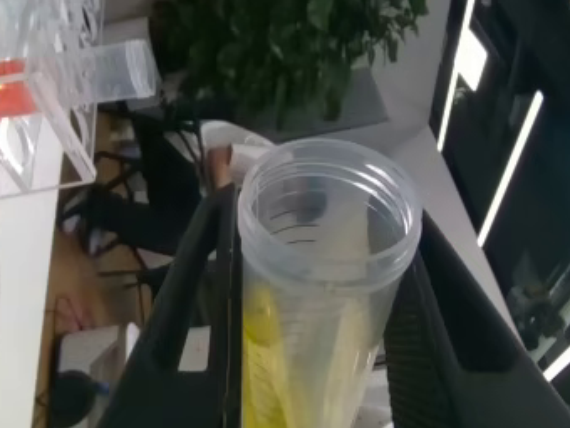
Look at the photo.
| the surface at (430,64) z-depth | 12.1 ft |
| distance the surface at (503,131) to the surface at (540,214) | 2.8 ft |
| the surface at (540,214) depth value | 15.2 ft |
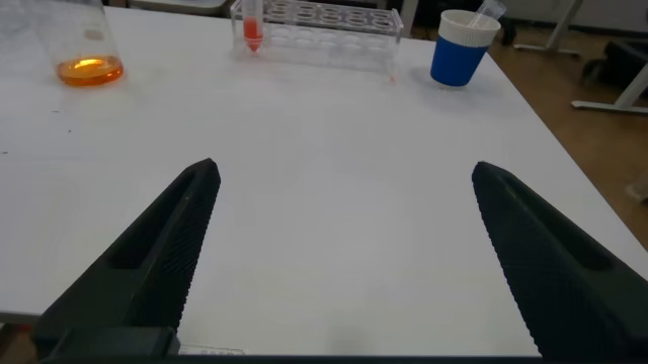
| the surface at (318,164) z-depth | 1.1 ft |
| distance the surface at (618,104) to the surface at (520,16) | 5.6 ft |
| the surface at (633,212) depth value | 4.5 ft |
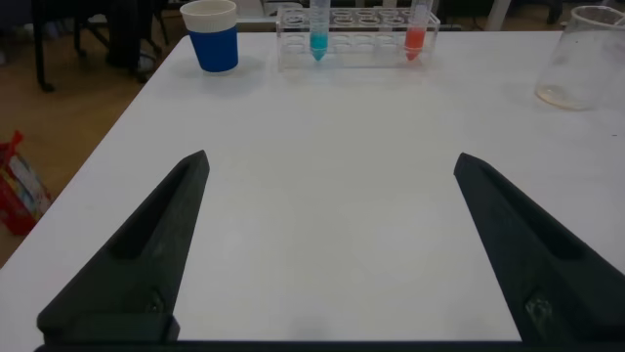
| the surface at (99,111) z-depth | 5.7 ft |
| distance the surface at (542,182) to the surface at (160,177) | 1.3 ft |
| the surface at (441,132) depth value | 1.2 ft |
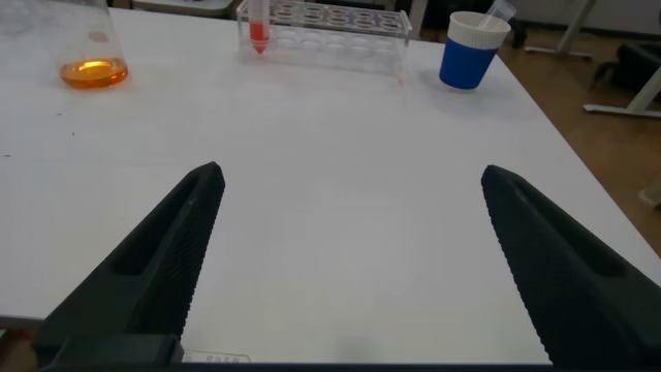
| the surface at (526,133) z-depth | 1.4 ft |
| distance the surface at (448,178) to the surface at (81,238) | 1.1 ft |
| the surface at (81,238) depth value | 0.8 ft |
